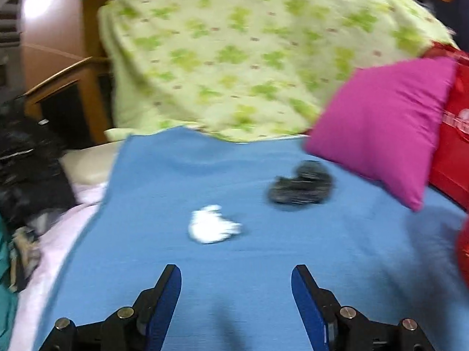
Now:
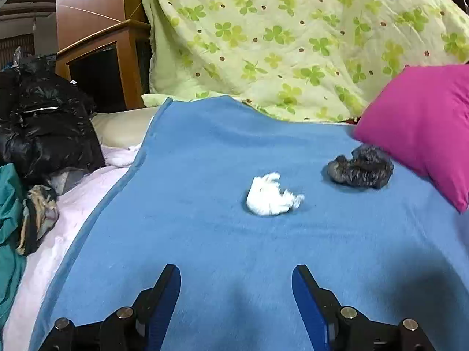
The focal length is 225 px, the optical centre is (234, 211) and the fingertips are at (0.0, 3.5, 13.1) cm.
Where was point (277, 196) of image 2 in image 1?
[218, 225]
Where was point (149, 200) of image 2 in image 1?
[115, 236]
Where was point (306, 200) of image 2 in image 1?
[246, 225]
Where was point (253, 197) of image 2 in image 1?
[194, 228]
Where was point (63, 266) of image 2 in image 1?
[50, 298]
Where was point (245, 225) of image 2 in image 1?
[192, 253]
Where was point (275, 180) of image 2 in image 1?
[214, 210]
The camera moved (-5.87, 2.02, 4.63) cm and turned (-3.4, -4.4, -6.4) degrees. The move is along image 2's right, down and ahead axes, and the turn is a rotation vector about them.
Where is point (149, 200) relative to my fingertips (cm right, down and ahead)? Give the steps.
In image 1: (115, 236)
Lens distortion: too large to triangulate
Depth by eye ~ 35.4 cm
Right of the camera ~ -14.2 cm
Down from the camera ~ -1.8 cm
From the fingertips = (right, down, depth) - fingertips = (-14.2, -1.8, 35.4) - (0.0, 3.5, 13.1) = (-14.2, -5.3, 22.3) cm
Between the fingers? no
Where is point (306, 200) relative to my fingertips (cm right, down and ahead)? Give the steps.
In image 1: (246, 225)
Lens distortion: too large to triangulate
Depth by eye ~ 32.7 cm
Right of the camera ~ 10.9 cm
Down from the camera ~ -1.7 cm
From the fingertips = (right, down, depth) - fingertips = (10.9, -1.7, 32.7) - (0.0, 3.5, 13.1) = (10.9, -5.2, 19.6) cm
Between the fingers? no
